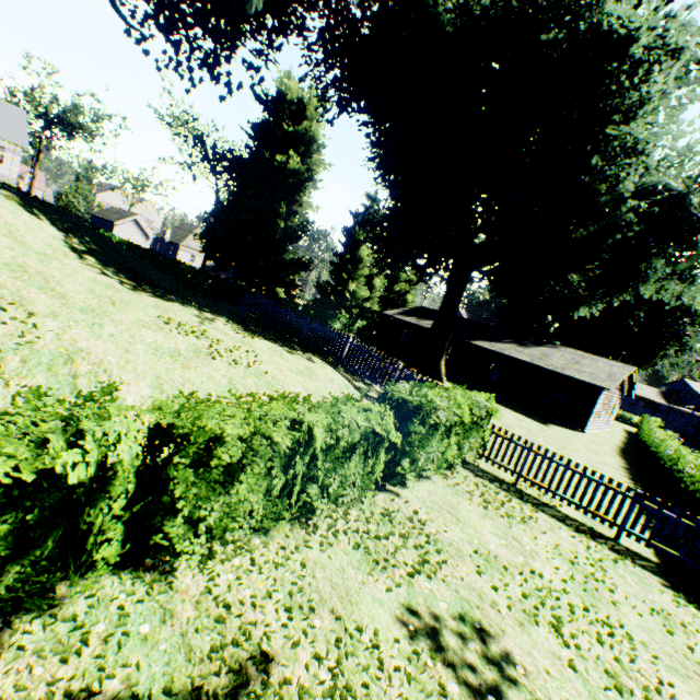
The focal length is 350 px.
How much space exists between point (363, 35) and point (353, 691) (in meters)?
25.3

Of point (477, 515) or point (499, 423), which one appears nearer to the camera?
point (477, 515)

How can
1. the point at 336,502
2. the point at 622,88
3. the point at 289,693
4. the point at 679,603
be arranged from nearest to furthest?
the point at 289,693 < the point at 336,502 < the point at 679,603 < the point at 622,88

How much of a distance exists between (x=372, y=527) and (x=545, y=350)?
28.9m

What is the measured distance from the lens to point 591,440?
23.3 m

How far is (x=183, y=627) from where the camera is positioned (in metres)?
3.42

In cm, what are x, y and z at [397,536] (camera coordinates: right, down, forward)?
(81, 319, 598)

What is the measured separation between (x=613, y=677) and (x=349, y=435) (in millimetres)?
4589

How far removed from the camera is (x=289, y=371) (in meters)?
10.2

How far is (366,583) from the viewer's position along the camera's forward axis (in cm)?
474

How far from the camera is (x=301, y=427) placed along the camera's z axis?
5023mm

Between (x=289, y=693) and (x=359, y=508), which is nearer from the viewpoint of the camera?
(x=289, y=693)

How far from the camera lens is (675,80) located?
17016 mm

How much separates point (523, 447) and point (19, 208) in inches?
697

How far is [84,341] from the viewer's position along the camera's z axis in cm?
607

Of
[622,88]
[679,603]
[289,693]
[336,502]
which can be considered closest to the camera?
[289,693]

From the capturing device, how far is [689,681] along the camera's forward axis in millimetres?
4945

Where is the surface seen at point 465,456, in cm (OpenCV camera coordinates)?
(346, 320, 1049)

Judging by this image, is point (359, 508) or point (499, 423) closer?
point (359, 508)

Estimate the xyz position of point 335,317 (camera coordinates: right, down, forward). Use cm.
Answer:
(-163, -356, 3862)

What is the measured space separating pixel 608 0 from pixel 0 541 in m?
24.3

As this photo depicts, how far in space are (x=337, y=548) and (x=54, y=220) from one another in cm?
1504

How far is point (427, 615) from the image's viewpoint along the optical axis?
14.9 feet
